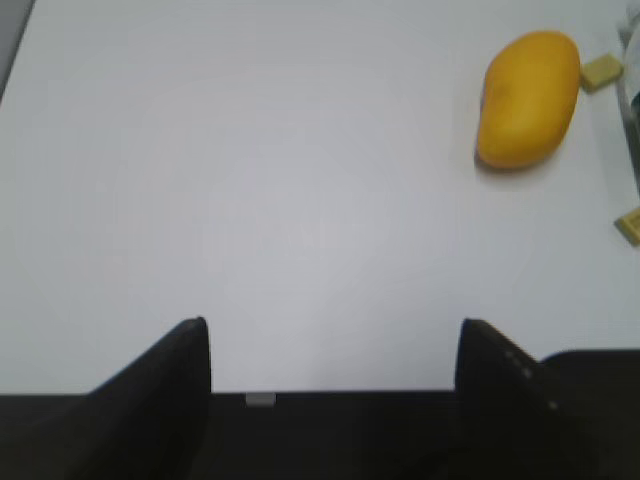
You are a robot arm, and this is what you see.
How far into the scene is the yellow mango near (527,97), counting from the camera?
335 mm
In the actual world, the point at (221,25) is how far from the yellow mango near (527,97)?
272 mm
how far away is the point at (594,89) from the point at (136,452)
413 mm
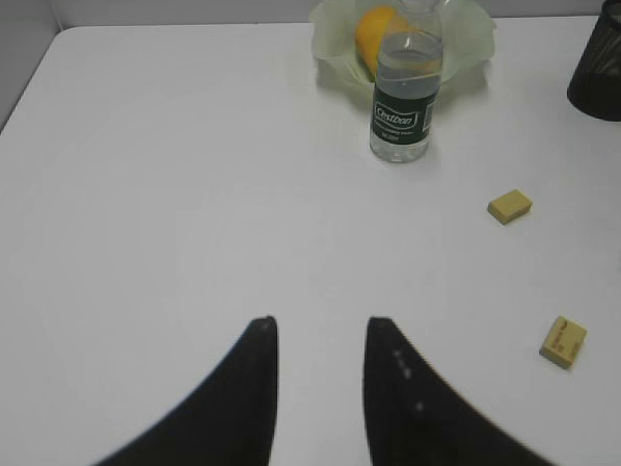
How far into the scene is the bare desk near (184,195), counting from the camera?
476 mm
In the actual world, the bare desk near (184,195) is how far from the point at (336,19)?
288 mm
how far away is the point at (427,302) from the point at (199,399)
337 mm
